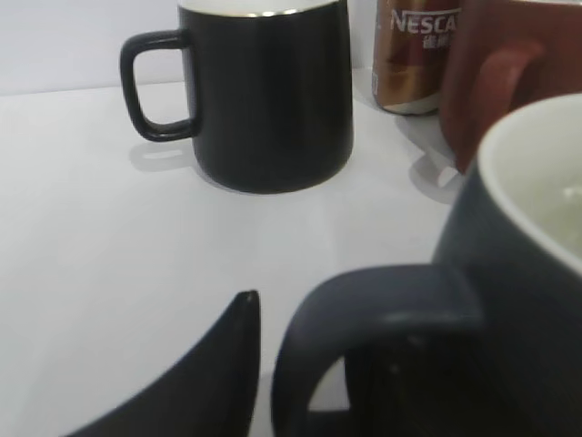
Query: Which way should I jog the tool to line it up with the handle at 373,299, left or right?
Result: Right
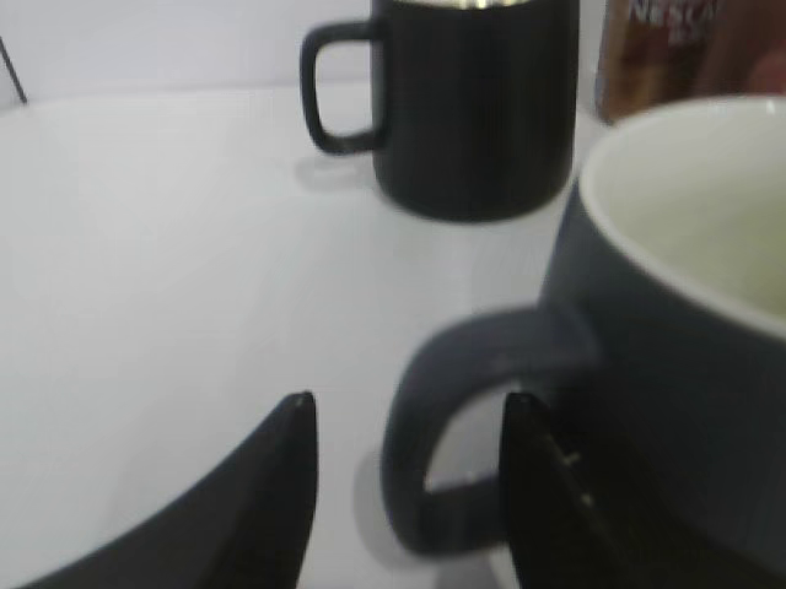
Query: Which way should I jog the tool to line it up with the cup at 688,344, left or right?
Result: Right
